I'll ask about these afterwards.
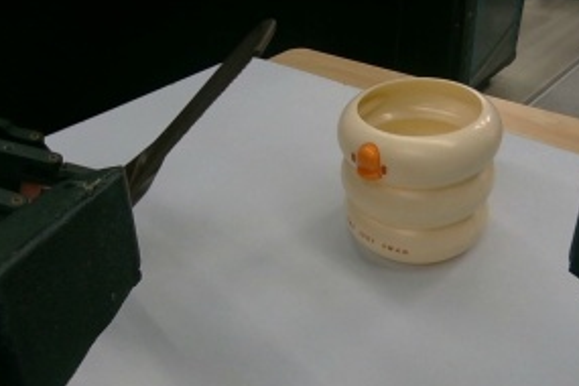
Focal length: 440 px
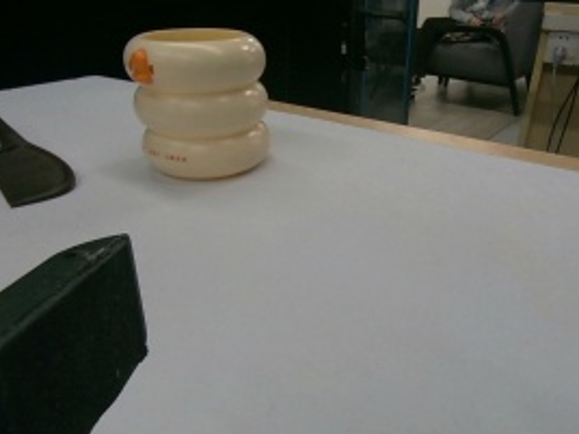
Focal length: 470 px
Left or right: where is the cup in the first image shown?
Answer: right
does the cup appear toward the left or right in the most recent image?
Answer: left
